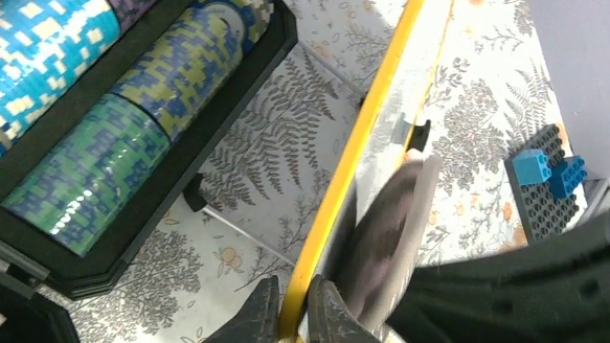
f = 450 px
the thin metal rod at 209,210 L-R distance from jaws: left: 6.1 centimeters
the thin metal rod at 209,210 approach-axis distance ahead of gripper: 12.1 centimeters
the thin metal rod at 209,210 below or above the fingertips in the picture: above
